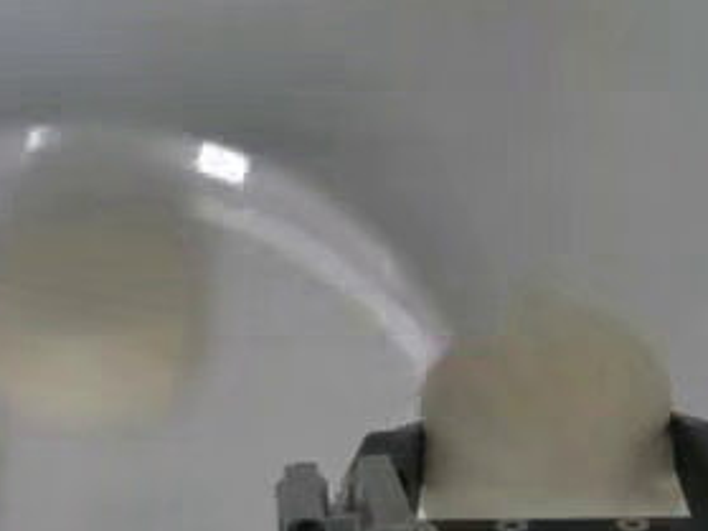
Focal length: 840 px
What's the range from the camera to the spot at pixel <346, 280>? The camera is 357mm from the spot at pixel <346, 280>.
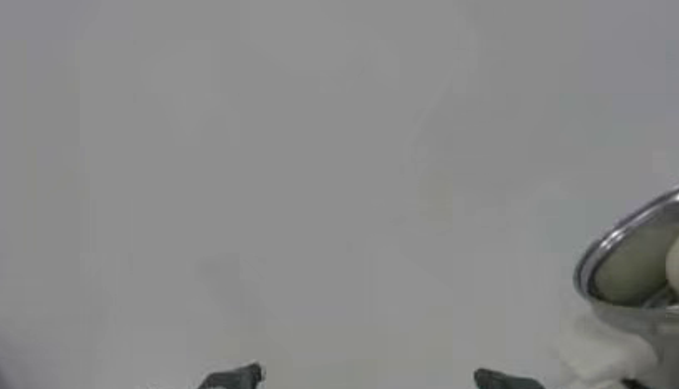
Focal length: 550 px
What's the range from the camera to the spot at pixel <120, 78>? The camera is 726mm from the spot at pixel <120, 78>.
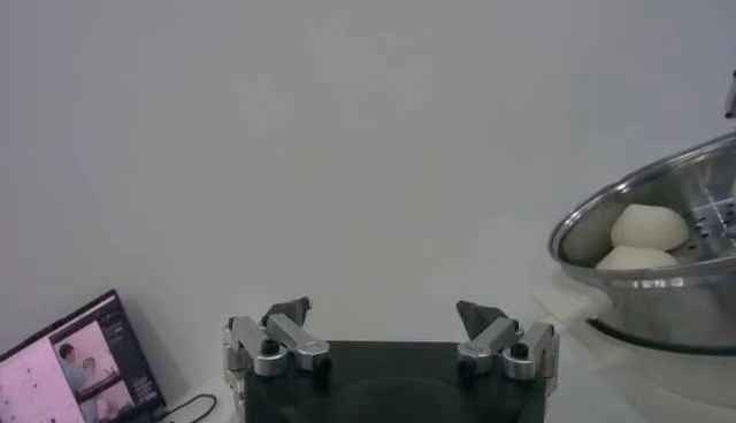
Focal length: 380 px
What's the range from the camera to the spot at pixel <696, 171>? The camera is 455mm from the spot at pixel <696, 171>.
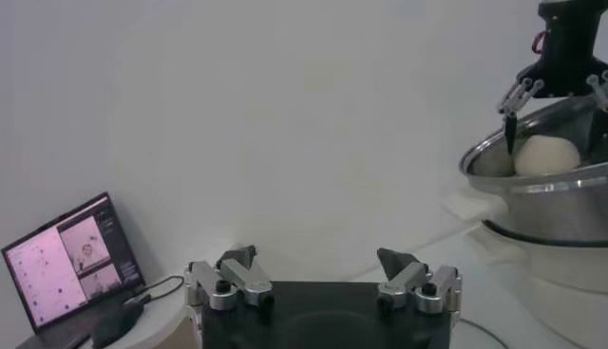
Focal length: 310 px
What's the range from the camera to the spot at pixel <484, 208>? The camera is 338mm from the spot at pixel <484, 208>.
